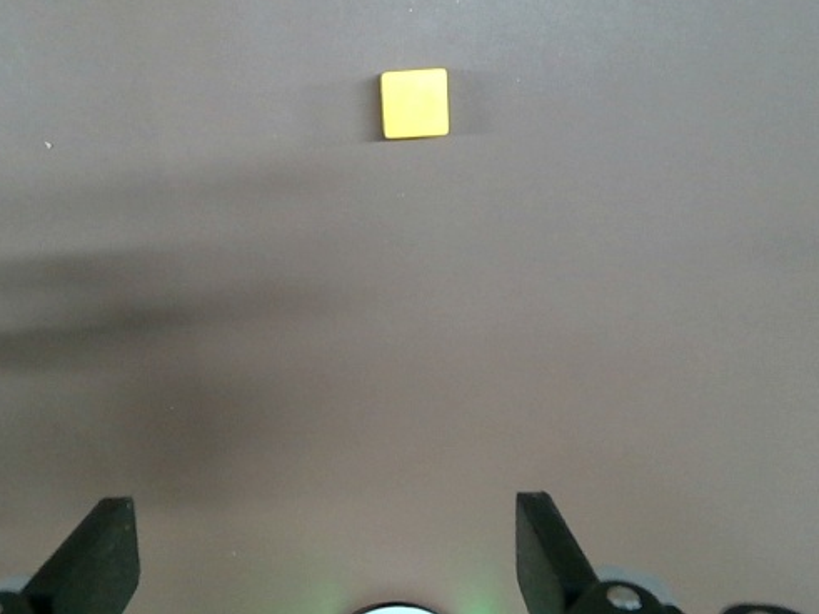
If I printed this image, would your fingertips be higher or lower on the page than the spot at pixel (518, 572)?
higher
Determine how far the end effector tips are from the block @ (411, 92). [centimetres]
roughly 38.5 centimetres
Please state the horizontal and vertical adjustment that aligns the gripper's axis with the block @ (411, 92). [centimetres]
right by 4.6 centimetres, up by 15.6 centimetres
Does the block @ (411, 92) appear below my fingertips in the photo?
no
